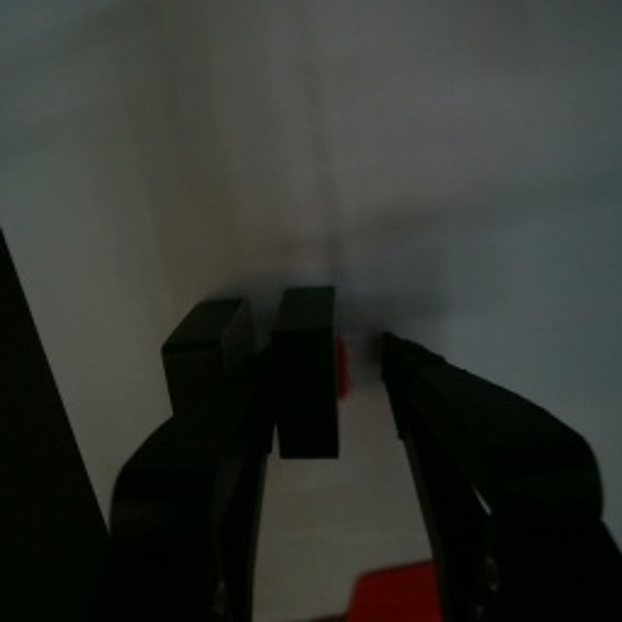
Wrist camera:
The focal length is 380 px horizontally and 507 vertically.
Please tell me the depth of the spot at pixel (188, 40) as seen from the camera.
Roughly 134 mm.
Which is closest to the camera between the spot at pixel (249, 475) and the spot at pixel (57, 329)?
The spot at pixel (249, 475).
So which is further, the spot at pixel (164, 436) or the spot at pixel (307, 193)?
The spot at pixel (307, 193).
how far away is the spot at pixel (224, 93) from the camera in this shot
Roughly 139 mm.
dist the spot at pixel (368, 329) to the spot at pixel (164, 436)?
Roughly 90 mm.
Please determine how far apart the spot at pixel (307, 193) and the spot at pixel (249, 475) are.
Roughly 81 mm.
Camera-to-spot at pixel (368, 329) range?
Roughly 154 mm.
